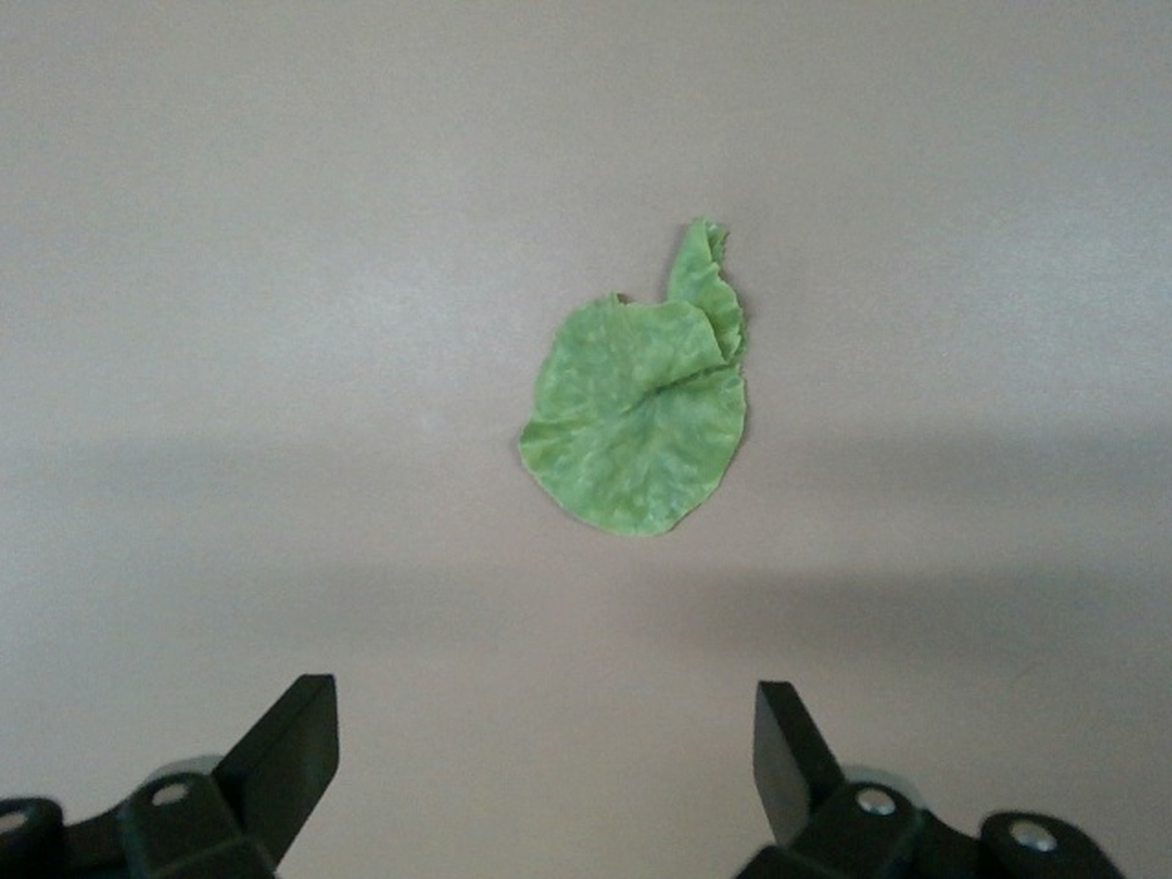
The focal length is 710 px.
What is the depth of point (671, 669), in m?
0.36
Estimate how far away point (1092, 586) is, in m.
0.32
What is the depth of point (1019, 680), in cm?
33.2
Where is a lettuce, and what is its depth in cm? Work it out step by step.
Position in the image: (636, 418)
Opposite edges: (590, 524), (716, 225)
Size in pixels = √((716 − 590)² + (524 − 225)²) = 324 px
True size ≈ 15.5 cm
Depth = focal length × true size / size in pixels = 710 × 15.5 / 324 = 34.0 cm
